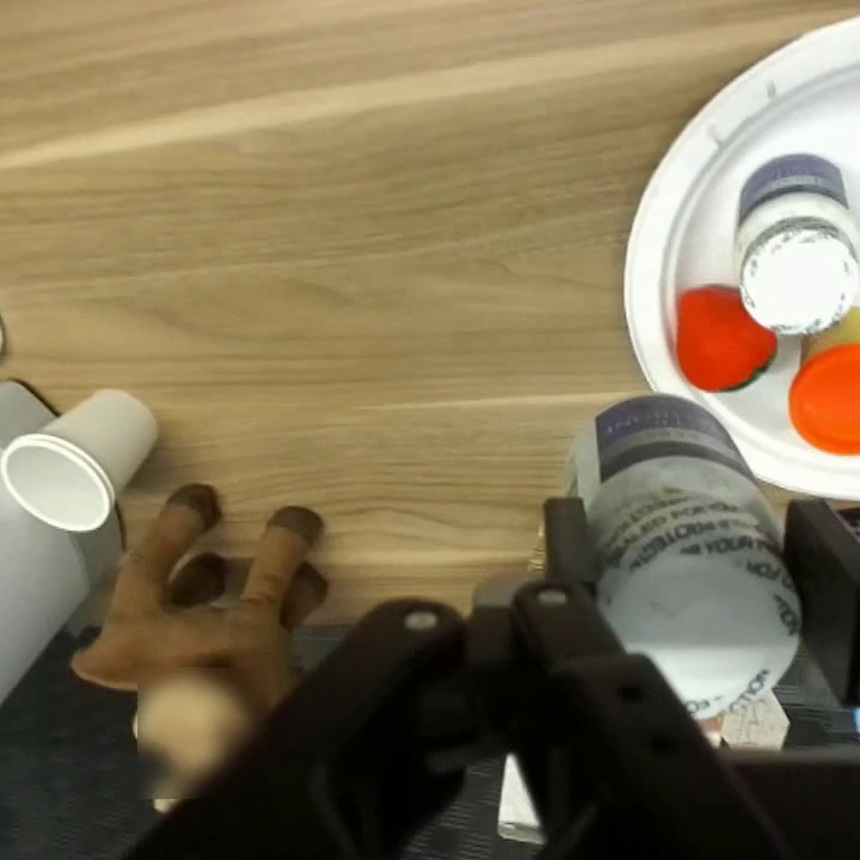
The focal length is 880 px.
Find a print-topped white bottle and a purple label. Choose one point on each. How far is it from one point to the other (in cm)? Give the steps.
Print-topped white bottle: pixel (699, 593), depth ≈ 15.3 cm
Purple label: pixel (790, 174), depth ≈ 33.2 cm
Difference in the image plane ≈ 14.4 cm
Depth difference = 33.2 - 15.3 = 17.9 cm
Distance = √(difference in the image plane² + depth difference²) = √(14.4² + 17.9²) = 23.0 cm
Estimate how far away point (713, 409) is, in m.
0.417
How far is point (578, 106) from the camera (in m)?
0.366
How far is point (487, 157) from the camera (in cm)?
38.7
